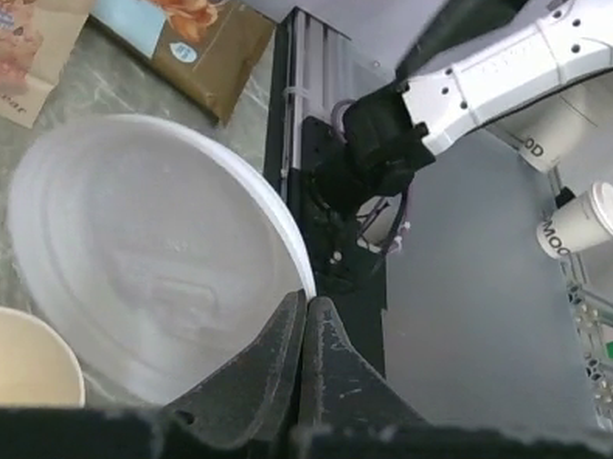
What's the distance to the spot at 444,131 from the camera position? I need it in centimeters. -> ~53.4 cm
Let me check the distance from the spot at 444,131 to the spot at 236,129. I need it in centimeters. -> ~21.9 cm
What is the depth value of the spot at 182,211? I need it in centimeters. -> ~16.9 cm
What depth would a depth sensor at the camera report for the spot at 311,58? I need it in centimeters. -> ~77.4 cm
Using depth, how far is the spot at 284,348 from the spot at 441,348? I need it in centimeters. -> ~59.0 cm
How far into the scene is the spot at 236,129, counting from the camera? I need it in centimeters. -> ~63.5 cm
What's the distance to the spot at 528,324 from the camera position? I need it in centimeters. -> ~79.6 cm
